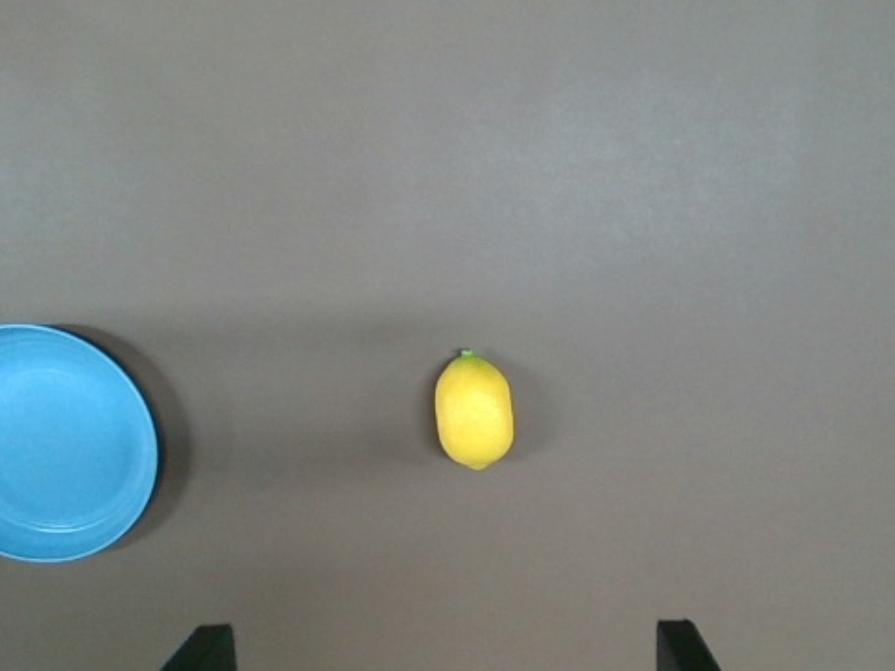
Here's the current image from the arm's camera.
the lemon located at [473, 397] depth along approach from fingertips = 14.5 in
